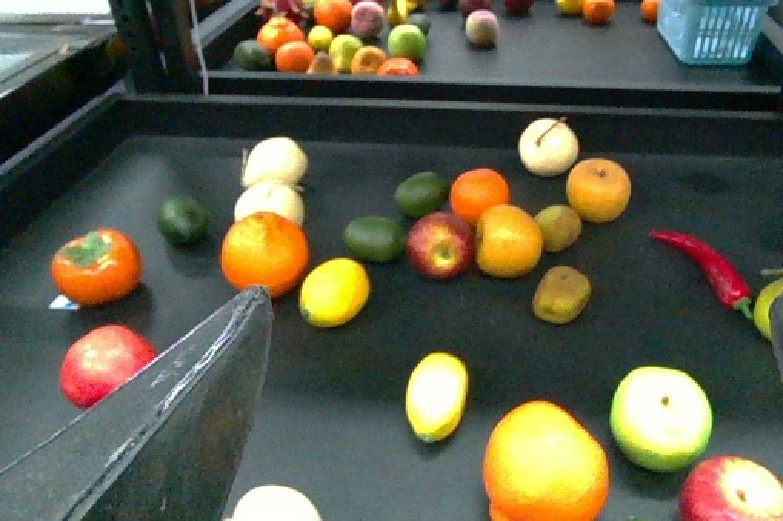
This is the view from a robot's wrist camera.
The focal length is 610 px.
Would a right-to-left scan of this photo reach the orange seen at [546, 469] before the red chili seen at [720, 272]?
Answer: No.
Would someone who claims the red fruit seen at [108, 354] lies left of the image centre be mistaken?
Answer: No.
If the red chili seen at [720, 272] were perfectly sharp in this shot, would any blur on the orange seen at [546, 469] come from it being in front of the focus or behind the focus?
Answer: In front of the focus.
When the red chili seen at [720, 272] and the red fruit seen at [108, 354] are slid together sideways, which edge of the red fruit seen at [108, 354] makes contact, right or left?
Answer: Right.
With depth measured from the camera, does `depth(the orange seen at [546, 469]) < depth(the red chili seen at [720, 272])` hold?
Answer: Yes.
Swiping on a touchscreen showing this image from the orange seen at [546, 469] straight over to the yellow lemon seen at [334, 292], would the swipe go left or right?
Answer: Left.
